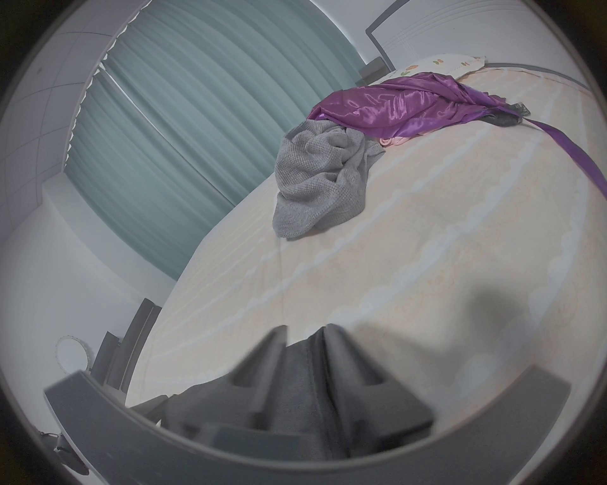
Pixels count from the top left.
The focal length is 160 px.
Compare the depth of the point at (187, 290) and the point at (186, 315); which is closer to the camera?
point at (186, 315)

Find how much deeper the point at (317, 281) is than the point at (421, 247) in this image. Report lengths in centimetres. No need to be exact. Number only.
5

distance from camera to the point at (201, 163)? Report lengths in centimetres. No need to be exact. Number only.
123

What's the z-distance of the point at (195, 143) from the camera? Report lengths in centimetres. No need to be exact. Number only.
112

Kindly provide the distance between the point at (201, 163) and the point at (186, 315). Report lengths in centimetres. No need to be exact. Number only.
140

